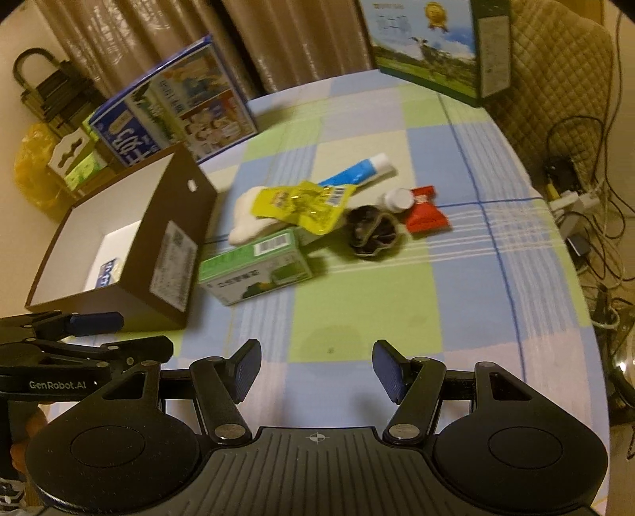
What's the z-distance of the spot at pixel column 551, row 373 from the camera?
=> ~7.7in
What's the z-distance of the spot at pixel column 362, row 123 from the camera?
=> ~18.1in
What's the z-distance of the spot at pixel column 216, row 236 from the camera?
=> ~16.6in
